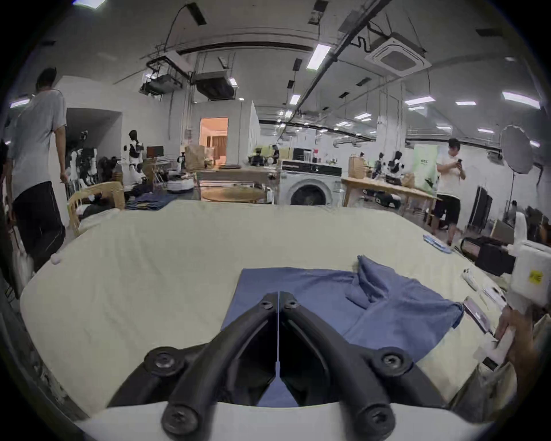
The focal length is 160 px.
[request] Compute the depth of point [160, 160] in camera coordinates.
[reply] 424 cm
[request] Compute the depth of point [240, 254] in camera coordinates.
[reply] 48 cm
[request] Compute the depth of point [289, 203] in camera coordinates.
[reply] 151 cm
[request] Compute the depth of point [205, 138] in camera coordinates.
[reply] 553 cm
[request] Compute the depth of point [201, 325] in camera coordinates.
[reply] 24 cm
